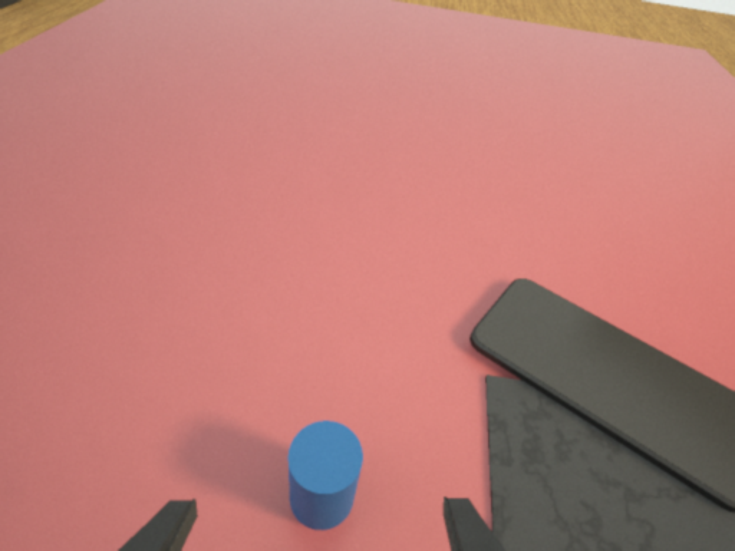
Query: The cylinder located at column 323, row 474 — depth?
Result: 0.186 m
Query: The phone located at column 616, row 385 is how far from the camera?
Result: 0.272 m
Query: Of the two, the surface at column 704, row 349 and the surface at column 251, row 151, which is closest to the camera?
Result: the surface at column 704, row 349
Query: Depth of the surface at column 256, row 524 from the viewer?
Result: 0.211 m
